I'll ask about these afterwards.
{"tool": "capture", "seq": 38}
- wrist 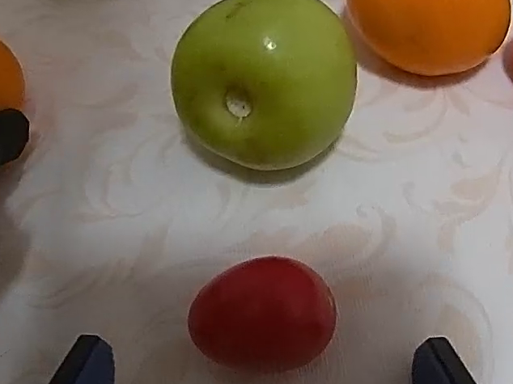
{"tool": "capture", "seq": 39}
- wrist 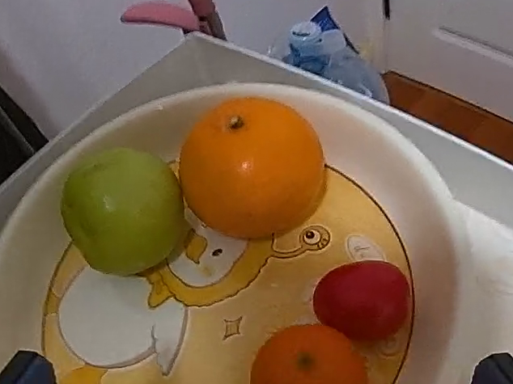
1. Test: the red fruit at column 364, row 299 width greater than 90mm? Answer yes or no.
no
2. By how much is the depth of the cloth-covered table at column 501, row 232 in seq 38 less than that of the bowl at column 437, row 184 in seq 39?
49mm
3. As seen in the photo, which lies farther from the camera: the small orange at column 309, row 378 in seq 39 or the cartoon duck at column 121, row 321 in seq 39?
the cartoon duck
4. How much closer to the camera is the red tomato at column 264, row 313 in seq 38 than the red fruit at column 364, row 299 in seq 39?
58mm
